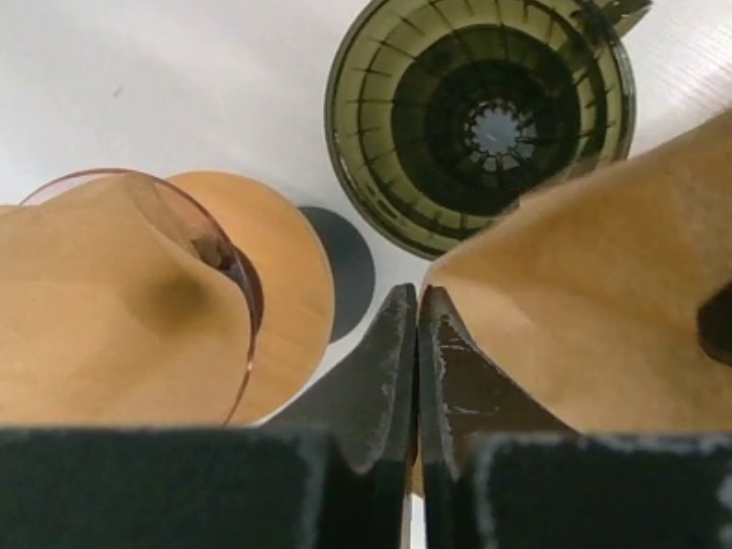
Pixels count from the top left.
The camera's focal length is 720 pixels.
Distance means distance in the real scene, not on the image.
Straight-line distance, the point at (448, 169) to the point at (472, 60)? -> 4.7 centimetres
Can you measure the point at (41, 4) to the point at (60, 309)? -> 31.0 centimetres
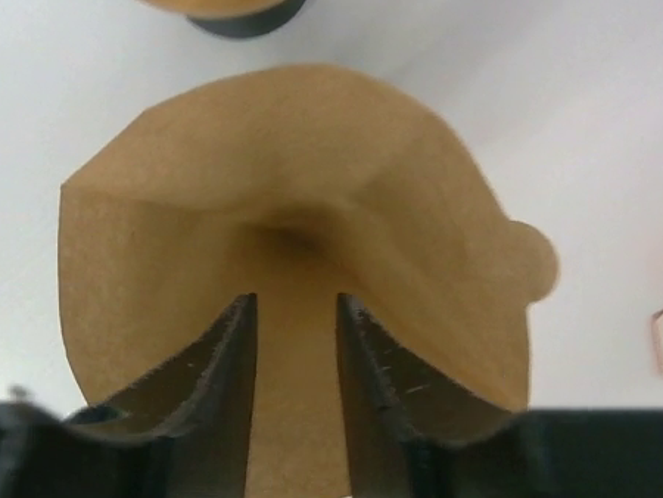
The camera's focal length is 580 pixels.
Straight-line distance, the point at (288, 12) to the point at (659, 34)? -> 22.6 centimetres
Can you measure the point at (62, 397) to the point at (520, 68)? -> 35.9 centimetres
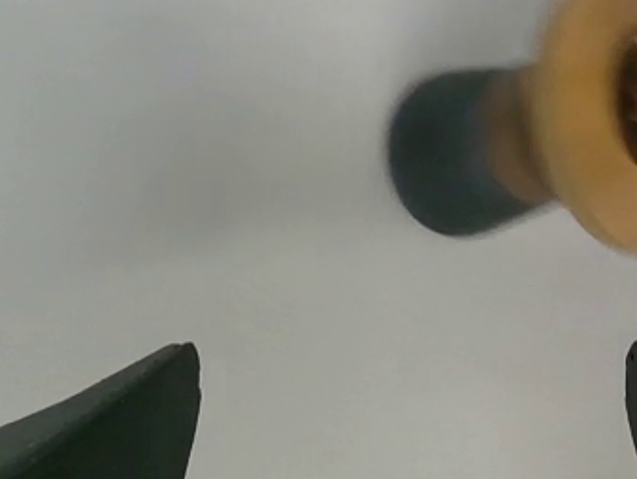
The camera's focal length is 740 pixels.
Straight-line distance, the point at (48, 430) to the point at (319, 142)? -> 28.3 centimetres
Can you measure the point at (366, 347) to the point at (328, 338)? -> 2.2 centimetres
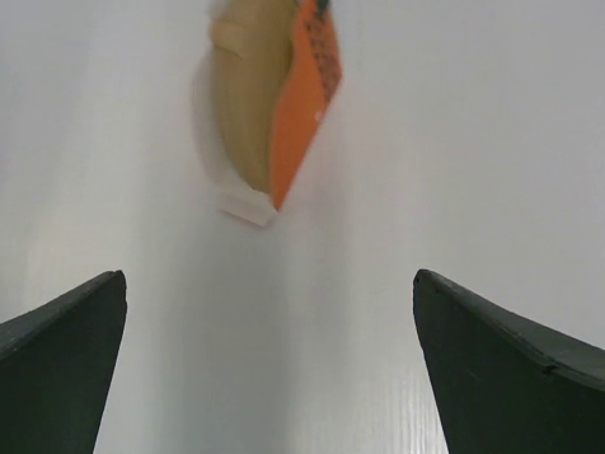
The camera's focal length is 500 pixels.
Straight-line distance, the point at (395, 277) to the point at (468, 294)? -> 25.1 centimetres
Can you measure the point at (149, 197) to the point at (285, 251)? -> 12.3 centimetres
